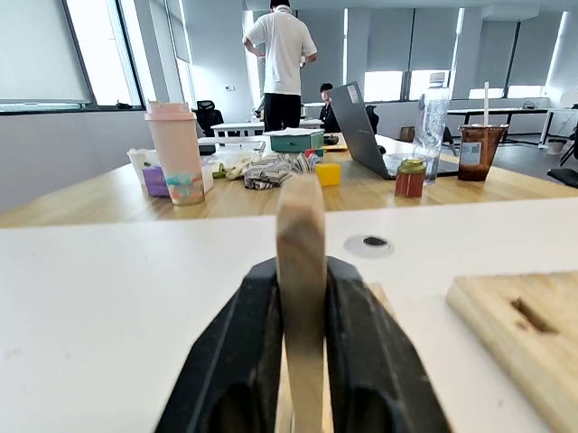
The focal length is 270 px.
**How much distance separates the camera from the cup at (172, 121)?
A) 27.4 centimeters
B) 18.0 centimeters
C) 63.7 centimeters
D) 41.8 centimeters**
D

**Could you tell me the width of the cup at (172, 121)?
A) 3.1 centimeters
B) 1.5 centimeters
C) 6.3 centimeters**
C

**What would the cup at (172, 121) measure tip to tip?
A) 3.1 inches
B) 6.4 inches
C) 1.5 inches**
B

